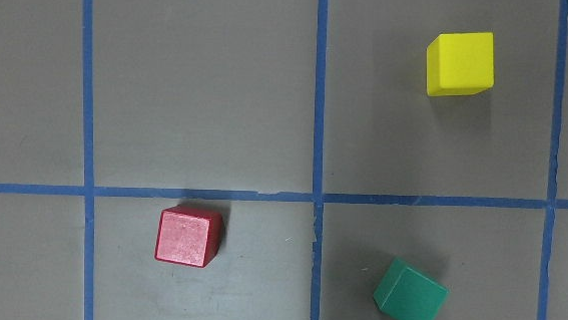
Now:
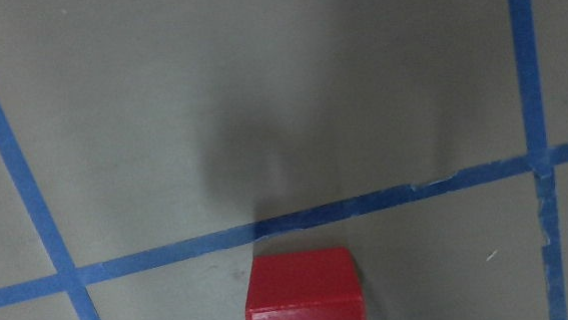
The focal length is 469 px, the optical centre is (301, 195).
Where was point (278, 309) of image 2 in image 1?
[176, 214]
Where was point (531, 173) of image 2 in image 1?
[312, 202]
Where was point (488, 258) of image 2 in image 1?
[287, 240]
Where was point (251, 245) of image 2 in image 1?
[178, 199]
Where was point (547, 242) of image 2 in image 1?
[315, 240]
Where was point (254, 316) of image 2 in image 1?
[164, 214]
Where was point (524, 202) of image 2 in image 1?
[308, 216]
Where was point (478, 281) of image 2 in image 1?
[280, 251]
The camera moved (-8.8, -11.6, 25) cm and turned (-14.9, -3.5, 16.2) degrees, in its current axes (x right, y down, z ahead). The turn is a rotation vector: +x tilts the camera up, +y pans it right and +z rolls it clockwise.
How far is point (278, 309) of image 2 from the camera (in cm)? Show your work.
Same point in image 1: (176, 214)
Lens distortion: small
Without the rotation = (176, 214) rotated by (14.9, 3.5, -16.2) degrees = (197, 123)
Parallax in y = 123 - 309 = -186 px
Pixels from centre = 123 - 195 = -72 px
Depth = (focal length · move down - pixels from centre · move ahead) / parallax = (469 · (-11.6) - (-72) · 25) / (-186) = (-5440.4 - (-1800)) / (-186) = -3640.4 / (-186) = 19.6 cm
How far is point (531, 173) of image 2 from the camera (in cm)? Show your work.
Same point in image 1: (312, 202)
Lens distortion: small
Without the rotation = (312, 202) rotated by (14.9, 3.5, -16.2) degrees = (325, 71)
Parallax in x = 325 - 531 = -206 px
Pixels from centre = 325 - 301 = 24 px
Depth = (focal length · move right - pixels from centre · move ahead) / parallax = (469 · (-8.8) - 24 · 25) / (-206) = (-4127.2 - 600) / (-206) = -4727.2 / (-206) = 22.9 cm
